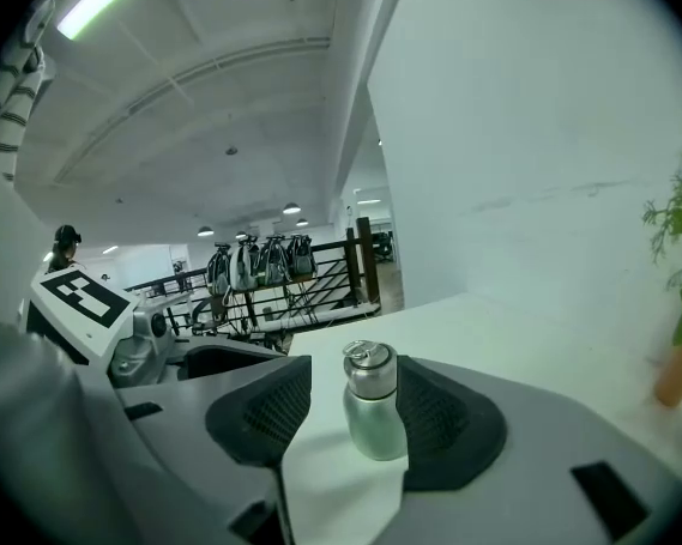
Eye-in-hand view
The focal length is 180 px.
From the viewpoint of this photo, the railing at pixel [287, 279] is 160.4 centimetres away.
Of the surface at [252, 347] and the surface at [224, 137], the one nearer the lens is the surface at [252, 347].
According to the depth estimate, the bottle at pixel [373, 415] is 14.5 centimetres from the camera.
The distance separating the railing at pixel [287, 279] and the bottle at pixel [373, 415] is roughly 154.9 centimetres.
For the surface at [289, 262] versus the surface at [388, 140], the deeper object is the surface at [289, 262].
